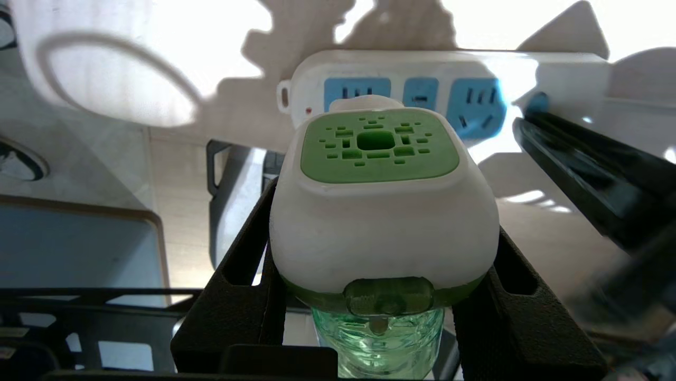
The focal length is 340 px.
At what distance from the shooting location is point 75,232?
3.537 feet

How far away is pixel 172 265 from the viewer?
1.33 meters

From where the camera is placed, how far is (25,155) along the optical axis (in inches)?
41.17

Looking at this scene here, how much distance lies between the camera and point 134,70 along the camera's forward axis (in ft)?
0.62

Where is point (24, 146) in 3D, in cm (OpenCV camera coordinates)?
(-94.5, -14.6, 105.4)

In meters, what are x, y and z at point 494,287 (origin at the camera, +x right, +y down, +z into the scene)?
(0.039, 0.023, 0.086)

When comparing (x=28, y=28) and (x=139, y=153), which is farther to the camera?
(x=139, y=153)

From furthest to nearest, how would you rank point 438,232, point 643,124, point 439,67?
1. point 643,124
2. point 439,67
3. point 438,232

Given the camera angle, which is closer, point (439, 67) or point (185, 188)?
point (439, 67)

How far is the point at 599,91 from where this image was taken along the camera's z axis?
0.18 m

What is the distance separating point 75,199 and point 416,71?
134.6cm

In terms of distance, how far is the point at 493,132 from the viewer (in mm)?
186

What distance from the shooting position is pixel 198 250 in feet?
4.21

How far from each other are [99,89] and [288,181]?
0.561 ft

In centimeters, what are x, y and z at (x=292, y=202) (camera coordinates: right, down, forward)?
(-1.0, 0.2, 8.1)

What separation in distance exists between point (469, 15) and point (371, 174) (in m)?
0.15

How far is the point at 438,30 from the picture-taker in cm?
18.5

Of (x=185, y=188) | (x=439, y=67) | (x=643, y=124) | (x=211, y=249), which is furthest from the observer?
(x=185, y=188)

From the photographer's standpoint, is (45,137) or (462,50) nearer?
(462,50)

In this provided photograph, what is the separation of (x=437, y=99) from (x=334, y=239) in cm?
12.6

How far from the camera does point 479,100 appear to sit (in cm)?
17.8

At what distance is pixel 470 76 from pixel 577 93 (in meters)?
0.06

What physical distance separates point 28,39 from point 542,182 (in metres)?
0.32
